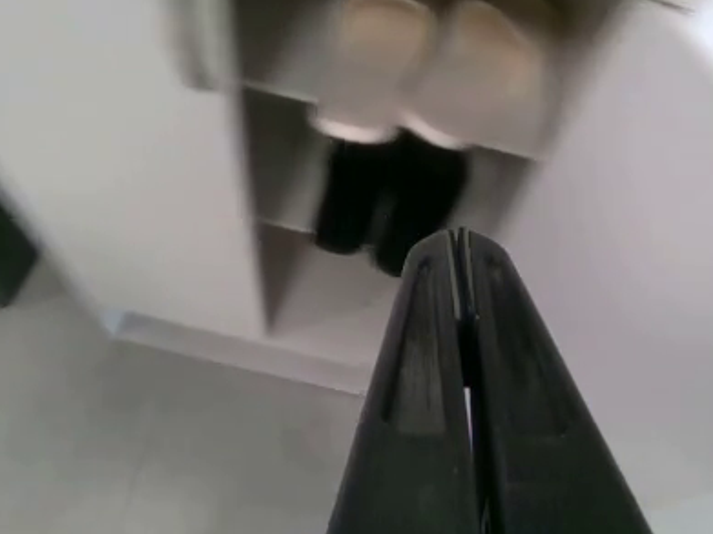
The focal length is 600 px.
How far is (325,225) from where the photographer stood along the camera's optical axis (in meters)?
0.758

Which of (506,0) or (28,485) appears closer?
(506,0)

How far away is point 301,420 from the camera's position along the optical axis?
102.0 cm

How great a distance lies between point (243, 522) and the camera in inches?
37.83

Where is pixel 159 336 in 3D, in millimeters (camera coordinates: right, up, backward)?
(-342, -122, -1086)

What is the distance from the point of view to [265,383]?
105.0 centimetres

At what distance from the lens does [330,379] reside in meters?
1.051

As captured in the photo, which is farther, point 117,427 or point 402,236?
point 117,427

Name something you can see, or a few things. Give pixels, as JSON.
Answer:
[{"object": "open door", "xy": [710, 285]}]

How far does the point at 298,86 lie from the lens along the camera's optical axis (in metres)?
0.562

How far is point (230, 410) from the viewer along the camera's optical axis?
1.032m

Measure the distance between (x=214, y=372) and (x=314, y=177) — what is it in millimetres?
437

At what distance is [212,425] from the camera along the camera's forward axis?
1.021 meters

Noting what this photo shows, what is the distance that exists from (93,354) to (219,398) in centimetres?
23.1

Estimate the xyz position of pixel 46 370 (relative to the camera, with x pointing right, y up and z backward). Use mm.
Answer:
(-516, -175, -1052)

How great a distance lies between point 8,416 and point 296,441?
1.515 feet

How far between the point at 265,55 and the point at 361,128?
11.7cm
